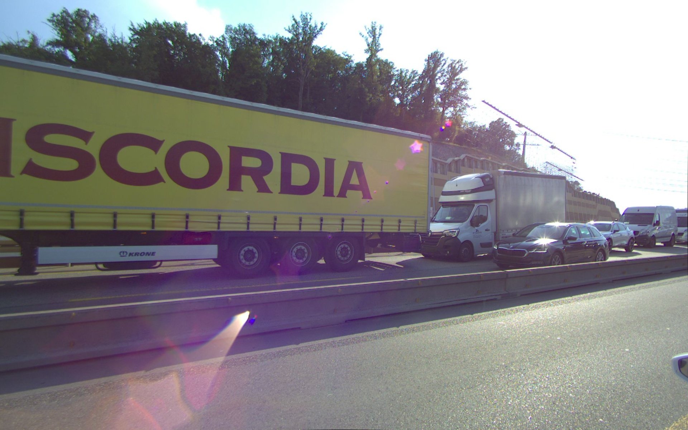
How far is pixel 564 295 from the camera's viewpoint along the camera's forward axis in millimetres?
6988

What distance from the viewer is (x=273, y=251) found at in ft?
35.4

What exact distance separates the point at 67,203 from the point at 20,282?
1590 millimetres

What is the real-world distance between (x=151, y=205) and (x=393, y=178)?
20.8 ft

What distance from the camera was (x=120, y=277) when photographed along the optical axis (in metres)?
7.22

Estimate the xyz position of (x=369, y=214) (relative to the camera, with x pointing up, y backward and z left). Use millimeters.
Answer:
(94, -9988, -649)

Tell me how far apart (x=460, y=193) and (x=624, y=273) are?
212 inches

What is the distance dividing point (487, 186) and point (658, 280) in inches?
224

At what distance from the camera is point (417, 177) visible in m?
10.9

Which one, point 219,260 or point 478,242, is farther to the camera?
point 478,242

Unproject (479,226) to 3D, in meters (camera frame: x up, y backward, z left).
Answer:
(-0.31, -12.97, -4.88)

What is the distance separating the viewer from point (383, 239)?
12.4 meters

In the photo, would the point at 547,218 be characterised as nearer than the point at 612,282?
No

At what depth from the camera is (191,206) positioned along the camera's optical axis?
7586mm

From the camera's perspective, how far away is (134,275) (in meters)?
8.06

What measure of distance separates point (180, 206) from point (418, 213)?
22.2 ft

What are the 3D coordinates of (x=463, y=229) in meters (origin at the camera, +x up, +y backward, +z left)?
(-0.39, -12.55, -4.17)

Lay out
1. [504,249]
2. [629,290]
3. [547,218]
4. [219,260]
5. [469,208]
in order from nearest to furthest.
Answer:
[629,290] → [219,260] → [504,249] → [469,208] → [547,218]

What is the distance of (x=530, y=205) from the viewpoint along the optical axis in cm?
1444

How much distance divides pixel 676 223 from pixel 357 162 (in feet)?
97.6

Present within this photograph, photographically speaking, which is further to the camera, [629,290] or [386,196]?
[386,196]

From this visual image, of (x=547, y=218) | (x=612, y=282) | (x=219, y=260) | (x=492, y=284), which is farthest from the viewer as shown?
(x=547, y=218)

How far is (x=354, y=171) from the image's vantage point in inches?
382
